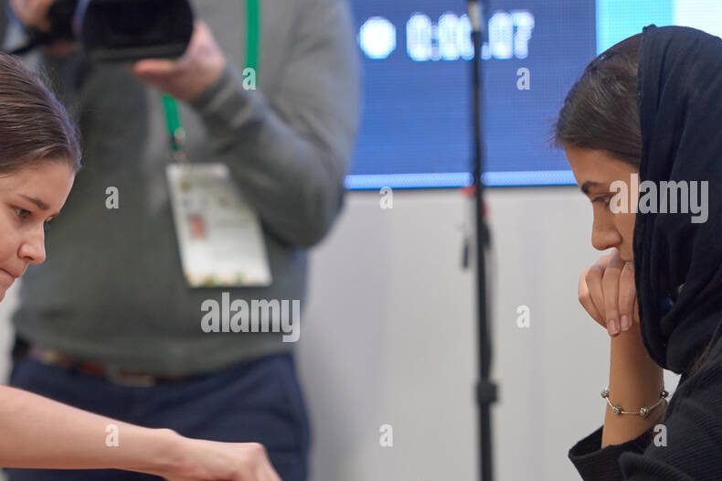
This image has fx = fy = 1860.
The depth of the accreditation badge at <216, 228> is 2.64 m.
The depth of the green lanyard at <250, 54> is 2.66 m.
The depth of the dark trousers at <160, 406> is 2.59 m.
